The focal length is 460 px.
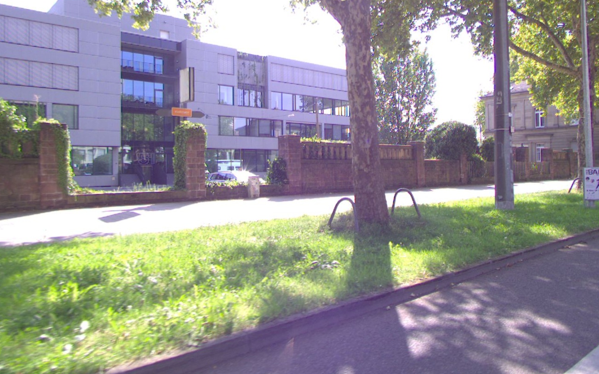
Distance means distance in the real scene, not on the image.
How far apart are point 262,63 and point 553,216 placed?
2134 inches

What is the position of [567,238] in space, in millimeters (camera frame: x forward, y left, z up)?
(8065, -4643, -856)

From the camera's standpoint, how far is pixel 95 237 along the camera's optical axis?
8.42m

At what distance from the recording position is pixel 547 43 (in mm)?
27321

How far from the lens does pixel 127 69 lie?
5030 centimetres

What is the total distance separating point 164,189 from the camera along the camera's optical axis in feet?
52.6

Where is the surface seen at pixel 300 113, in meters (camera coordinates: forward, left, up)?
(65.08, -0.17, 10.13)

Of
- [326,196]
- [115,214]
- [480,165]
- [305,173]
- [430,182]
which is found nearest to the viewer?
[115,214]

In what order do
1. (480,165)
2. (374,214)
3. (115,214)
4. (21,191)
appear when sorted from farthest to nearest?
(480,165), (21,191), (115,214), (374,214)

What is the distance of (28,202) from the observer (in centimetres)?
1320

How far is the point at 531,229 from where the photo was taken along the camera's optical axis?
8.78 m

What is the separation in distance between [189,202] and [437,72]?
3781cm

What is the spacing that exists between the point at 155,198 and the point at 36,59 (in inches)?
1424

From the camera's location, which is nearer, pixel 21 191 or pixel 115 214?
pixel 115 214

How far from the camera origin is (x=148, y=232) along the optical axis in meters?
8.79

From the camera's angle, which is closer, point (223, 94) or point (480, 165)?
point (480, 165)

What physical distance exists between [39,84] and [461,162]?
38869mm

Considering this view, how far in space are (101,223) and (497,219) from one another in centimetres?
872

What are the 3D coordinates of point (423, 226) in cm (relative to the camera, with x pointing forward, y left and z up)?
(904, -242, -74)

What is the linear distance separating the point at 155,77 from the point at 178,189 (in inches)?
1652

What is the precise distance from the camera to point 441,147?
2842 centimetres

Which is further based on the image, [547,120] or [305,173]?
[547,120]

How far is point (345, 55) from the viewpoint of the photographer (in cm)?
875
